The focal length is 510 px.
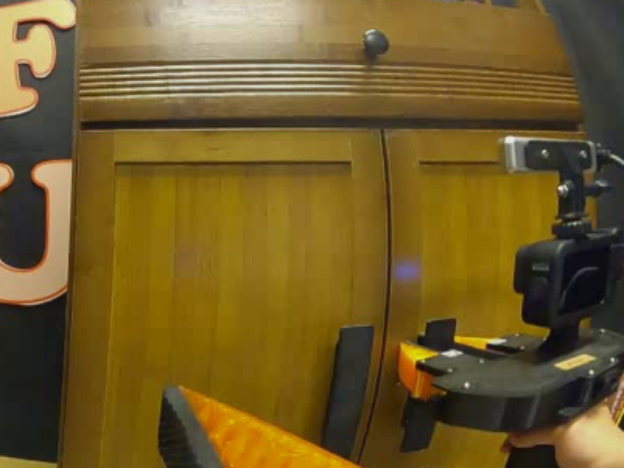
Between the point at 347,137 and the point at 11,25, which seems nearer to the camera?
the point at 347,137

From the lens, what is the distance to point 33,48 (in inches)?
32.06

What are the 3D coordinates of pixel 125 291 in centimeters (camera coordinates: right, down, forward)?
(-15.7, 5.8, 40.4)

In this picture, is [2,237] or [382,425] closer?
[382,425]

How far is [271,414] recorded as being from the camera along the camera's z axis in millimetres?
446

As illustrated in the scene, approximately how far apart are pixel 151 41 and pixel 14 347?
27.93 inches

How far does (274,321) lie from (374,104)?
24.4cm

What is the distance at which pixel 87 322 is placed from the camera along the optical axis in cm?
39.2

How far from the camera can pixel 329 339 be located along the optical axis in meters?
0.46

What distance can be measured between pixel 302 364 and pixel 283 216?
5.99 inches

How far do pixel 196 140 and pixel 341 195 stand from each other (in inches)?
5.72

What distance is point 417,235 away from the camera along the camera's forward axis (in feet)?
1.56

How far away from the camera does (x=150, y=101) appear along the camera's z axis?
0.42 meters

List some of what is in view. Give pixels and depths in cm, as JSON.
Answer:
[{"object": "shoe cabinet", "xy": [316, 75], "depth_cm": 46.8}, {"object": "small dark knob", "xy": [374, 44], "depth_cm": 46.0}]

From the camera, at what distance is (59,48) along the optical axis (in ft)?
2.72

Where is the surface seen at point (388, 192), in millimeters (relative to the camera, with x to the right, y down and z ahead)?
(75, -41, 477)

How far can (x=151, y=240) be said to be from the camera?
412 mm

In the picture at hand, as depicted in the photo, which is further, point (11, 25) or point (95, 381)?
point (11, 25)
